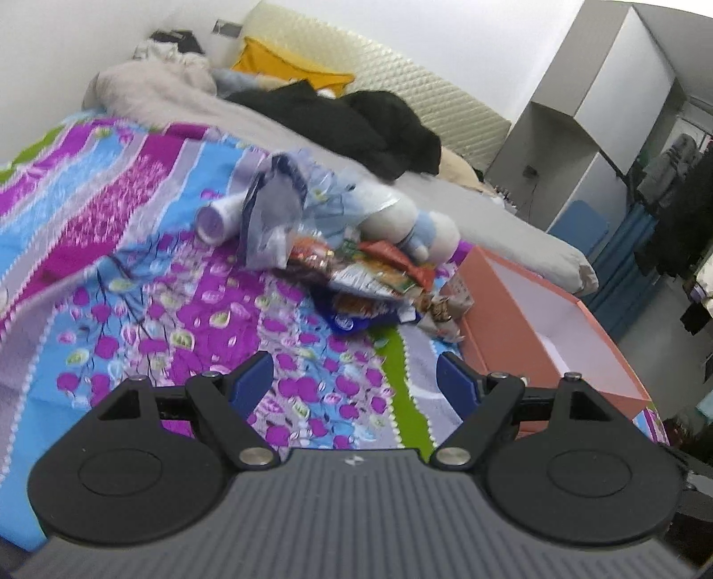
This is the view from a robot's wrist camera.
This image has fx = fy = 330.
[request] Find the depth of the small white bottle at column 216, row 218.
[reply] 0.40 m
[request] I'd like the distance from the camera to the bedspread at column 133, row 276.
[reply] 0.29 m
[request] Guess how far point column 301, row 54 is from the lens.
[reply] 1.57 m
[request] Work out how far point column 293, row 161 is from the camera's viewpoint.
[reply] 0.38 m
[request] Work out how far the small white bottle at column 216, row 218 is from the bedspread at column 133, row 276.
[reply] 0.14 m
